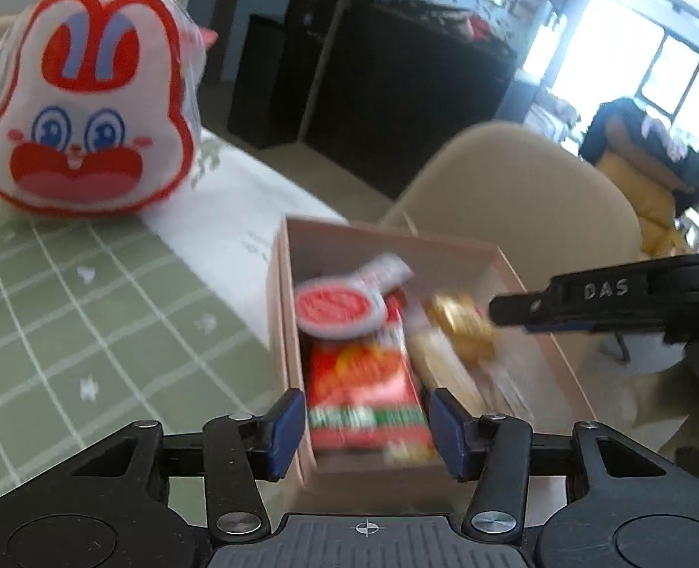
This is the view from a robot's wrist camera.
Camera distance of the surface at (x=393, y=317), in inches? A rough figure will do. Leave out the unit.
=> 11
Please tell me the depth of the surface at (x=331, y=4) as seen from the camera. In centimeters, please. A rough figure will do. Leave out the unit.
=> 188
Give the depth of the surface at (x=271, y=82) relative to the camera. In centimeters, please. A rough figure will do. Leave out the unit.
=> 204
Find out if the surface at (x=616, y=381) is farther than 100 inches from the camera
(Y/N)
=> N
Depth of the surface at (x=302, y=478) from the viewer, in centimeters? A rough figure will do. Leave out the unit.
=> 19
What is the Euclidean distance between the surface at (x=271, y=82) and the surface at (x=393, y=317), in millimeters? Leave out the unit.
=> 2102
